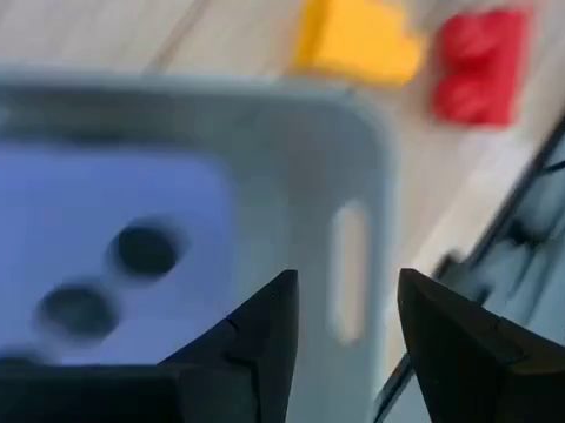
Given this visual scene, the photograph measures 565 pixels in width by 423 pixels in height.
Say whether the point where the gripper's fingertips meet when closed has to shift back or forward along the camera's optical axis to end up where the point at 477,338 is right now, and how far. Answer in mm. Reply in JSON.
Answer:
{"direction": "back", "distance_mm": 46}

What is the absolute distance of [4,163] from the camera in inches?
6.05

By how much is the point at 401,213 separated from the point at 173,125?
14.1 centimetres

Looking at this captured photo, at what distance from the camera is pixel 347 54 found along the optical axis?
6.25 inches

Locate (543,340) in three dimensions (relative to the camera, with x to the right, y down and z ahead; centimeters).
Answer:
(4.4, 2.2, 6.1)

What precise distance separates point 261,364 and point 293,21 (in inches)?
6.37

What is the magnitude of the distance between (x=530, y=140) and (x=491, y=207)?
55mm

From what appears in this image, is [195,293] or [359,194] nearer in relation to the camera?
[195,293]

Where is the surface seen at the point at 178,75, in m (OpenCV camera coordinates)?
(-0.044, -0.058, 0.166)

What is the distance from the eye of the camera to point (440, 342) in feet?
0.248

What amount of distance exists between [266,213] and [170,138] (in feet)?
0.193

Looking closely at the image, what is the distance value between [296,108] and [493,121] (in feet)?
0.355

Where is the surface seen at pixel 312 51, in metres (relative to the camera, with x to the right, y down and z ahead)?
(0.013, -0.068, 0.160)

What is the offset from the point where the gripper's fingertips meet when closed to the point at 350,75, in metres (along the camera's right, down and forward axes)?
(0.012, -0.080, 0.059)

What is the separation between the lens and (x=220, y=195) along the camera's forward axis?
0.611 ft

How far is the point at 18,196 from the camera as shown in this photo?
158 millimetres

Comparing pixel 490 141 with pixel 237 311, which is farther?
pixel 490 141

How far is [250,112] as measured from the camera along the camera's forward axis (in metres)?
0.181

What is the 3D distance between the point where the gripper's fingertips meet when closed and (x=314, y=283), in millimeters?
113

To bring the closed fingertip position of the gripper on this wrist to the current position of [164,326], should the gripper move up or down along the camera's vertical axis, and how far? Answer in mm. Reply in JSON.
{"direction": "down", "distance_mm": 36}

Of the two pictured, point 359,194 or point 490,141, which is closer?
point 359,194

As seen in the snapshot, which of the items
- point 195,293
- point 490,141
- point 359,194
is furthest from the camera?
point 490,141

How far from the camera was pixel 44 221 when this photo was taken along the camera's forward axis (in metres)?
0.163

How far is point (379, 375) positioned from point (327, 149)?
16.3 cm

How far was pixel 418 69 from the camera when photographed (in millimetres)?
210

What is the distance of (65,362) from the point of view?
17.7cm

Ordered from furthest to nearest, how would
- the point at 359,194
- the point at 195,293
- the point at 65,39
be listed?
the point at 359,194, the point at 195,293, the point at 65,39
